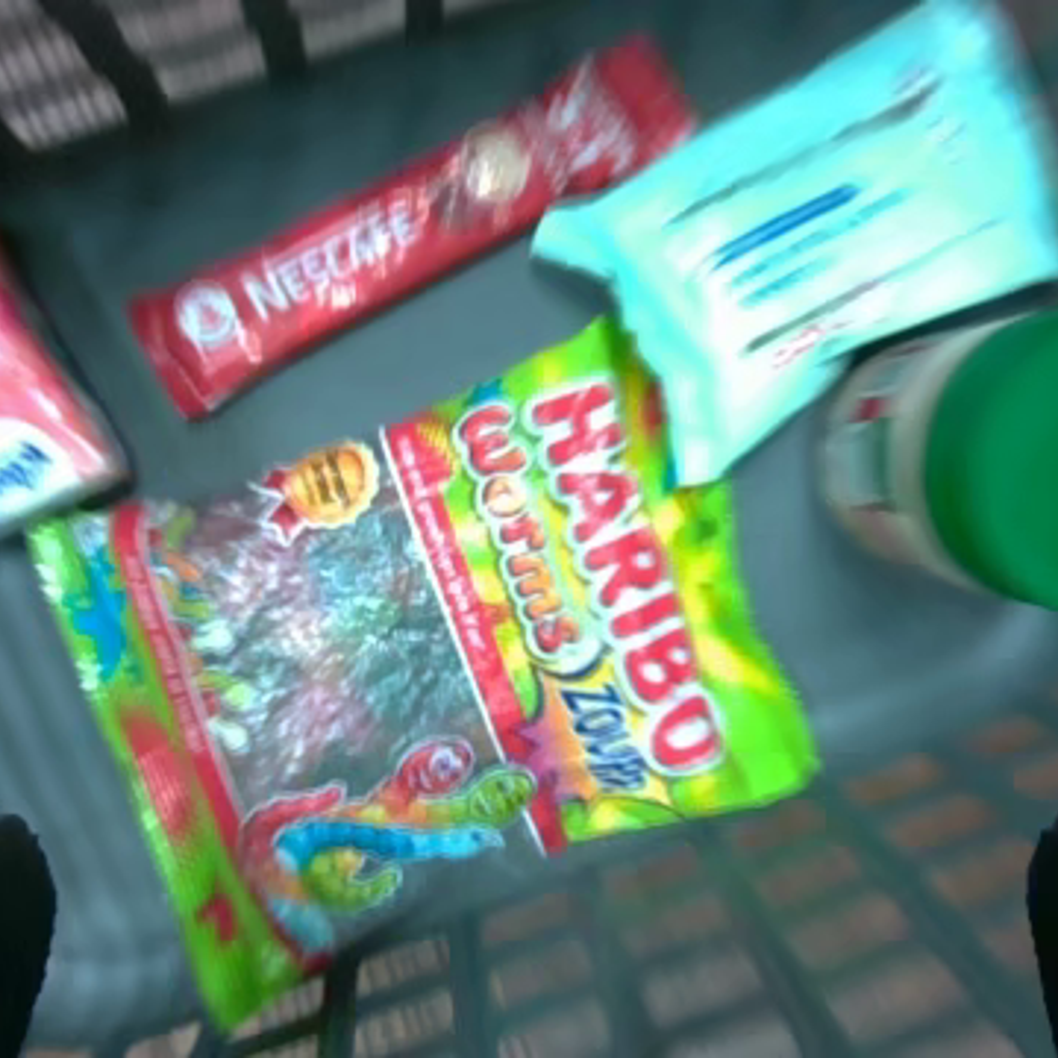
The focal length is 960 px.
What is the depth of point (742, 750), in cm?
27.0
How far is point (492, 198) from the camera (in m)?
0.257
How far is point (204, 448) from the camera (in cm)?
26.8
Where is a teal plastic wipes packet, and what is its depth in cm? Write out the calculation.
Position in the image: (859, 207)
Endpoints: (639, 339), (1040, 118)
Size in pixels = √((1040 - 639)² + (339 - 118)²) = 458 px
Real size ≈ 12.3 cm
Depth = focal length × real size / size in pixels = 960 × 12.3 / 458 = 25.8 cm
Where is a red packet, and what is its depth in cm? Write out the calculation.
Position in the image: (227, 324)
Endpoints: (153, 365), (677, 85)
Size in pixels = √((677 - 153)² + (365 - 85)²) = 594 px
Real size ≈ 16.1 cm
Depth = focal length × real size / size in pixels = 960 × 16.1 / 594 = 26.0 cm
